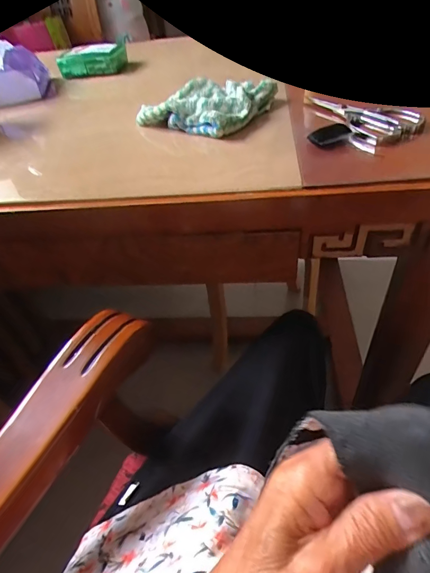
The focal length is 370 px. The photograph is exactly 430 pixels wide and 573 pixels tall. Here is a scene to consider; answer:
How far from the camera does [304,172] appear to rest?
1.355 feet

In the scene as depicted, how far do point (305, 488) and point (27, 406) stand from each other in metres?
0.24

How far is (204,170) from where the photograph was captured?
1.499 feet

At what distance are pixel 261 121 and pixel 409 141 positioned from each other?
0.647 feet

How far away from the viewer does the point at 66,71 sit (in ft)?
2.57

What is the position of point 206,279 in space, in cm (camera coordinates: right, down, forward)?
(-1.2, -0.9, 50.2)

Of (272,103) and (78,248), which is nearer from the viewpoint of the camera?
(78,248)

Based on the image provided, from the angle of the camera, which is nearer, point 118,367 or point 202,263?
point 118,367

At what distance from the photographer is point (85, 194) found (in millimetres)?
422

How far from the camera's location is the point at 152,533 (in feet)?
1.03

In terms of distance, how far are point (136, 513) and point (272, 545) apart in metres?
0.22

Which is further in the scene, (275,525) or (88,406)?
(88,406)

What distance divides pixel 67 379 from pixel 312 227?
0.31m

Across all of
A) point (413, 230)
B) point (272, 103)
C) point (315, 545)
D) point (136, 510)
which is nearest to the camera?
point (315, 545)

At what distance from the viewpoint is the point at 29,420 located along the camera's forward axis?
0.31m

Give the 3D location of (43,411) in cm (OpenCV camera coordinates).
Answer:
(-14.4, 10.5, 31.2)

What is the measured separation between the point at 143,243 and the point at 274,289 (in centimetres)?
83.1

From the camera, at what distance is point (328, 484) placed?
0.17 metres

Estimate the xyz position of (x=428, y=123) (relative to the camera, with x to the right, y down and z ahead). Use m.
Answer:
(0.268, -0.205, 0.468)

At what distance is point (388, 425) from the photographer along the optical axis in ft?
0.58

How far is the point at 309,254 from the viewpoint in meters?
0.46

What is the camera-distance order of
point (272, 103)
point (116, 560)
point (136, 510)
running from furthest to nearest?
point (272, 103) → point (136, 510) → point (116, 560)

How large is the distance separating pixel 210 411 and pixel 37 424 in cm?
20.8
